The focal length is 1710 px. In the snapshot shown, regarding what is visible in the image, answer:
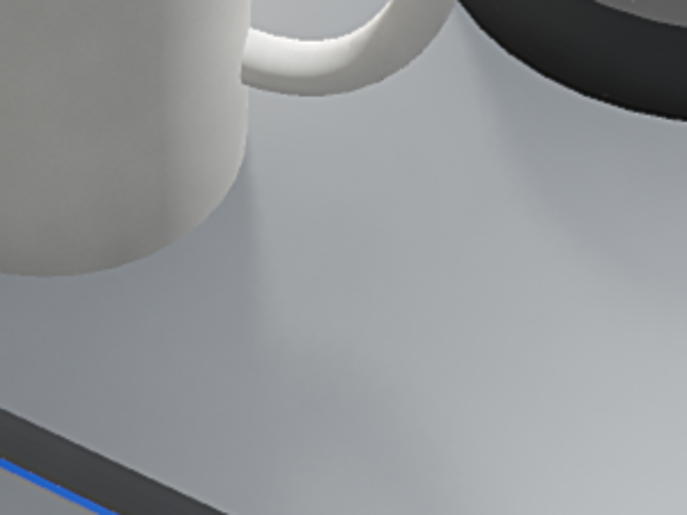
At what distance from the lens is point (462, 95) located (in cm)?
33.8

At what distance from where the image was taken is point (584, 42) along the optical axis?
0.331m

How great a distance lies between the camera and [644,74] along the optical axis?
0.330 m

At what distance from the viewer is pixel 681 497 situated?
0.282 meters

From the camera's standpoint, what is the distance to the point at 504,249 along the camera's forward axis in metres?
0.313

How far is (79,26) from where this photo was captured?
0.259 m

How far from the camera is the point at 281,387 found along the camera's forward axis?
291 mm

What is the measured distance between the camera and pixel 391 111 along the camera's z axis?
33.4 centimetres
